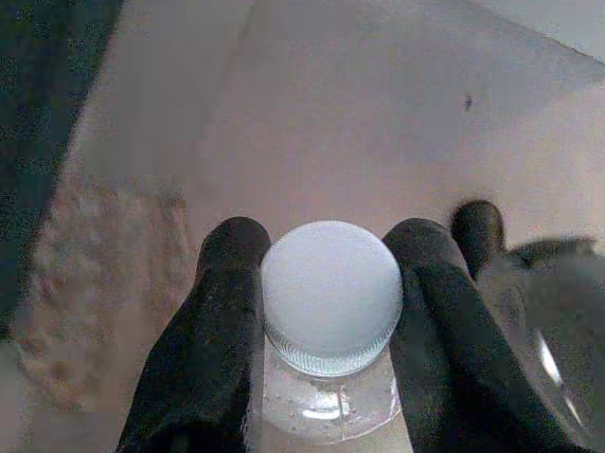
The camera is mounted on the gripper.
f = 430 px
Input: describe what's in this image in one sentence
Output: A wrist-camera view looks down at two black gripper fingers on either side of a clear container with a white ribbed cap, above a blurry pale surface with a patterned brownish patch on the left and a dark greyish object on the right.
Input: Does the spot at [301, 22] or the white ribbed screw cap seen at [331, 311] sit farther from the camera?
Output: The spot at [301, 22]
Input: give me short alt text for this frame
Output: Black gripper fingers around a clear container with a white screw cap, seen from above.
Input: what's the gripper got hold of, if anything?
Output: It appears to be gripping a clear container by its white cap.
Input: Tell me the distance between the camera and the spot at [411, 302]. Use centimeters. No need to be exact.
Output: 8 cm
